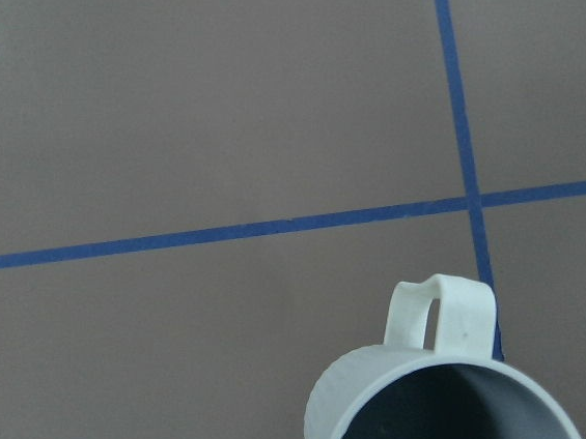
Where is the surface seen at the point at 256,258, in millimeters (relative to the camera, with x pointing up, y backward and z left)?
(-28, -349, 26)

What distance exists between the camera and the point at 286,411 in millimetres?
342

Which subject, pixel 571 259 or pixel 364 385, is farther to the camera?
pixel 571 259

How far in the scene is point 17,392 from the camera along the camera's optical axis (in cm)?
34.6

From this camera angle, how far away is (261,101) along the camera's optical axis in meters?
0.356

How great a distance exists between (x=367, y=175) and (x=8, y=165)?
266mm

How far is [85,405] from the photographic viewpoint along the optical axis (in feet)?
1.132

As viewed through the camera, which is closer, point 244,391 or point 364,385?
point 364,385

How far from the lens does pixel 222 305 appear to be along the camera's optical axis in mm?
347

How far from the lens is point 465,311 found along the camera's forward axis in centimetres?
18.4

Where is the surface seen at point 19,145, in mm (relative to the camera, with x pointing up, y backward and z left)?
(55, -358, 204)

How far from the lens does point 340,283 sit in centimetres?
34.6

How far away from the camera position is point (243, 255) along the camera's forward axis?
0.349 meters

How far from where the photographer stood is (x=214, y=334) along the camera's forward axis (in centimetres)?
34.6

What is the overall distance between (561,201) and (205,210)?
0.838 feet

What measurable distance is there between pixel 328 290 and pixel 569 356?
6.91 inches

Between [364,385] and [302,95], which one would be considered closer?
[364,385]

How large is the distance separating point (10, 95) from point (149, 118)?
10.8 centimetres

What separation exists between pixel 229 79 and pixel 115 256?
0.509 ft

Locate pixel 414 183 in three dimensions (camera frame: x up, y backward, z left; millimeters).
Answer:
(26, -350, -87)

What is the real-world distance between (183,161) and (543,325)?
28.4 centimetres
